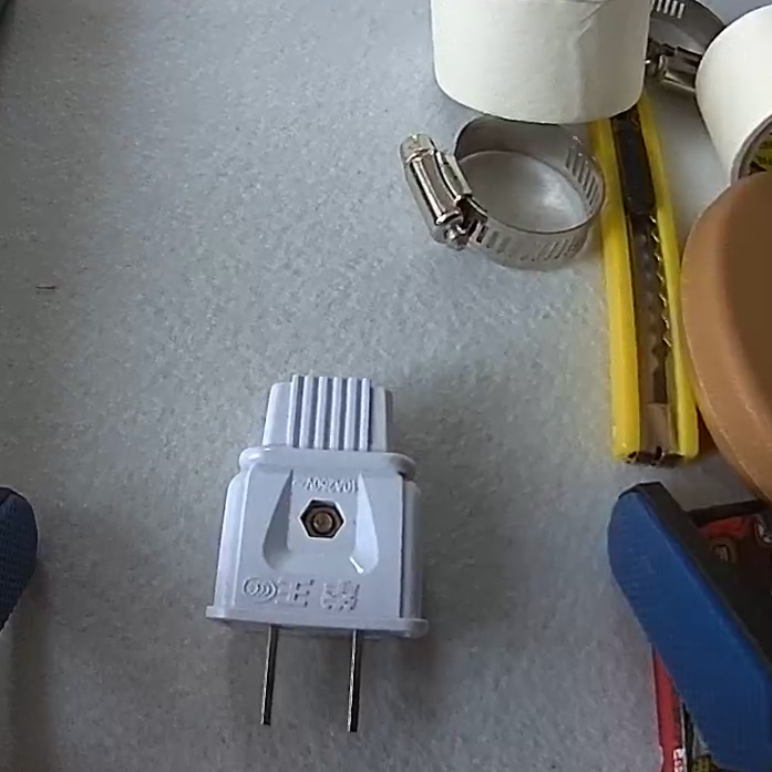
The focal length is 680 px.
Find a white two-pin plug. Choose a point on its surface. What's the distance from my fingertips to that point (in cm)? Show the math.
Where the fingertips would meet: at (319, 477), depth ≈ 13.1 cm
White two-pin plug: at (321, 505), depth ≈ 9.7 cm
Forward = object depth − fingertip depth = 9.7 − 13.1 = -3.4 cm
Right of the fingertips ≈ 0.0 cm
Down from the fingertips ≈ -0.5 cm
Straight-line distance = √(forward² + right² + down²) = √((-3.4)² + 0.0² + (-0.5)²) = 3.4 cm
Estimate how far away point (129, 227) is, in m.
0.143
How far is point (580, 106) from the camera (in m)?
0.134
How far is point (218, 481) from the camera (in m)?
0.115
